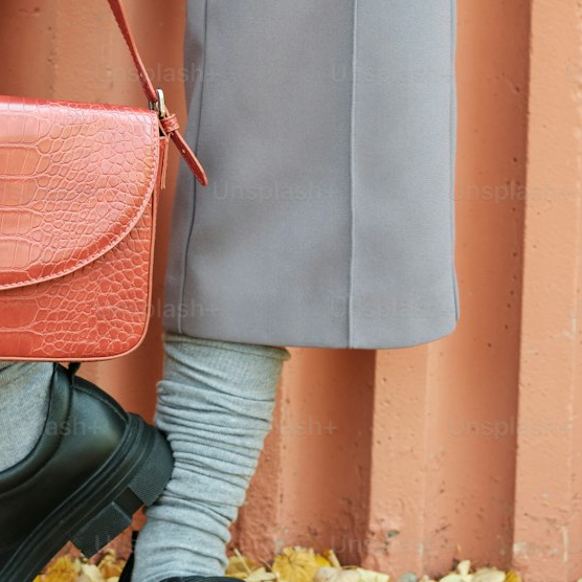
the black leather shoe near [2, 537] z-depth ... 97.2 centimeters
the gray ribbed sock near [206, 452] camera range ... 100.6 centimeters
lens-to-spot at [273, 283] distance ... 97.4 centimeters
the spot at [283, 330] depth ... 97.1 centimeters
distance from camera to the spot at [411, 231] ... 97.2 centimeters
